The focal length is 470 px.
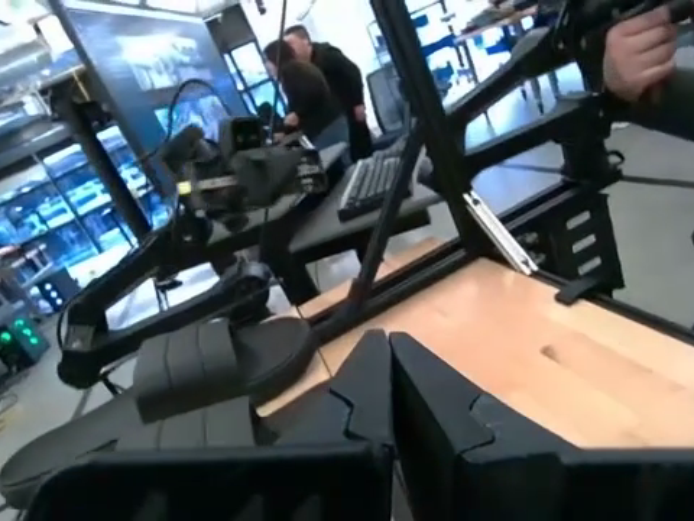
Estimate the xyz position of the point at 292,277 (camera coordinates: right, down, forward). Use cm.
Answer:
(-11.8, 3.6, 102.1)

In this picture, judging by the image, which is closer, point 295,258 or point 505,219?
point 505,219

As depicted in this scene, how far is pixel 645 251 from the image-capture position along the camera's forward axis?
2.208 meters

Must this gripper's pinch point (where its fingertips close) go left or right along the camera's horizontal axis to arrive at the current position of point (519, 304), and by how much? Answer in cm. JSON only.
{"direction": "right", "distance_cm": 20.4}

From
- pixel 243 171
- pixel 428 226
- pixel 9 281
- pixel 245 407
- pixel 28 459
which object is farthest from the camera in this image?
pixel 9 281

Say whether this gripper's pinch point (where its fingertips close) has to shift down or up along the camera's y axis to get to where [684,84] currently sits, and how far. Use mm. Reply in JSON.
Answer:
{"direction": "up", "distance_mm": 249}

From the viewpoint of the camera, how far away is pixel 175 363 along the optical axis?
34.0 centimetres

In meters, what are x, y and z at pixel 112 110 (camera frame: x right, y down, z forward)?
(-0.472, -0.300, 0.936)

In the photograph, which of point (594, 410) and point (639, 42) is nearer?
point (594, 410)

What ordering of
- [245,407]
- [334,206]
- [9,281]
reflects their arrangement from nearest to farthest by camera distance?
[245,407] → [334,206] → [9,281]

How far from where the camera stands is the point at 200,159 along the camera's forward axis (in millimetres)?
590

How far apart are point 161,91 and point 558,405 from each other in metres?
1.066

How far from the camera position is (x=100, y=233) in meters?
4.741

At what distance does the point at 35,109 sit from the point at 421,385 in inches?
227.41

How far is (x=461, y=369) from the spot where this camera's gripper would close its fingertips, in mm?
435

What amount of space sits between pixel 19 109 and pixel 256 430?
566.8 cm

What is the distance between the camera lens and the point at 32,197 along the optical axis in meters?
4.526

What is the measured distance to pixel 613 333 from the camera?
1.532 ft

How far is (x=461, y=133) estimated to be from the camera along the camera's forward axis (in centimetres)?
69.0

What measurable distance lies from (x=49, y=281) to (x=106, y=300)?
15.691 feet

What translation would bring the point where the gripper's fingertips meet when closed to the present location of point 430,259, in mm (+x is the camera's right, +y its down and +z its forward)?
(125, -21, 655)

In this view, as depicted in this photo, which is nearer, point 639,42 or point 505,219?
point 639,42

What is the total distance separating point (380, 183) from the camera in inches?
39.55

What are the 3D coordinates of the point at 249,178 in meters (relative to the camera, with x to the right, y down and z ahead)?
(-0.112, -0.094, 0.540)

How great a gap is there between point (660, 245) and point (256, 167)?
230.2 centimetres

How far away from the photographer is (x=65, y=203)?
4.605m

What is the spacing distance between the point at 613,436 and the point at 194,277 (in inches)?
20.86
